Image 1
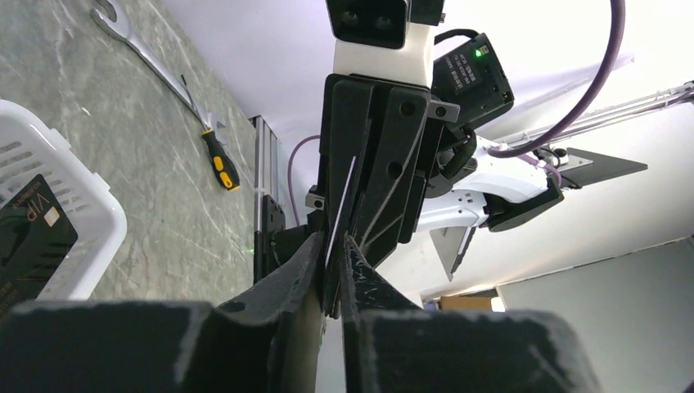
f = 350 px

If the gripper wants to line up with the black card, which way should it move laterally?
Left

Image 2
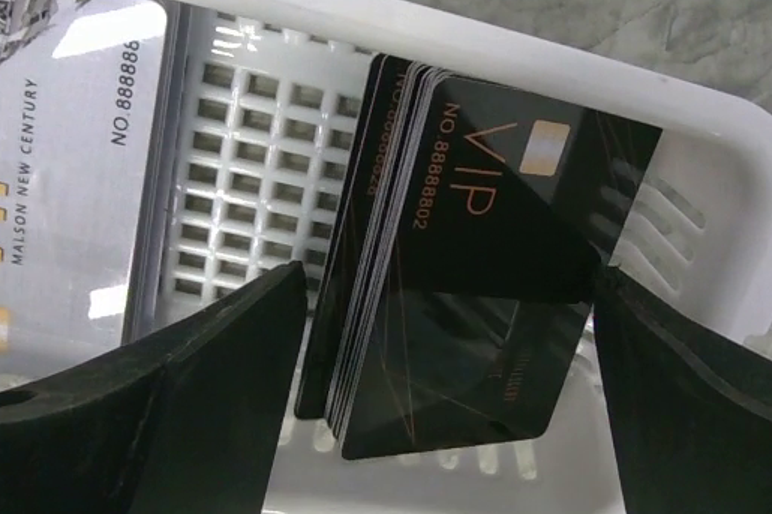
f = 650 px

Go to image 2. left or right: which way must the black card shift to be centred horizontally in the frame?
Left

